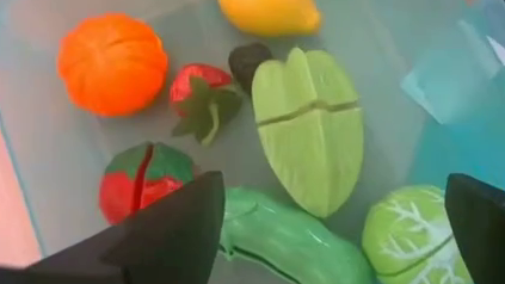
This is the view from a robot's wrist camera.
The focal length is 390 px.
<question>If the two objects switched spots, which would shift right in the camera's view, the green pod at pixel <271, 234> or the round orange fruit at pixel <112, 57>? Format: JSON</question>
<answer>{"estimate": "the round orange fruit"}</answer>
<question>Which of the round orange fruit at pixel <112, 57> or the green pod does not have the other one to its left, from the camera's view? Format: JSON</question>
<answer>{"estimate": "the round orange fruit"}</answer>
